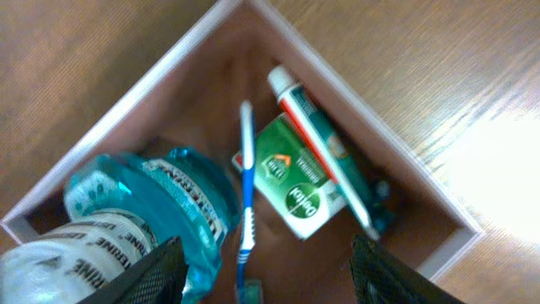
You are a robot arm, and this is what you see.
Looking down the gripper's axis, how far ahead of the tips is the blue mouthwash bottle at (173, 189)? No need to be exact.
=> 0.04 metres
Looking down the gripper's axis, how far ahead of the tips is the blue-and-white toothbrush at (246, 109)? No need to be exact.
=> 0.12 metres
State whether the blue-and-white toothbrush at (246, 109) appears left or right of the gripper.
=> left
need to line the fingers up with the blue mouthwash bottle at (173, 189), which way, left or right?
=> left
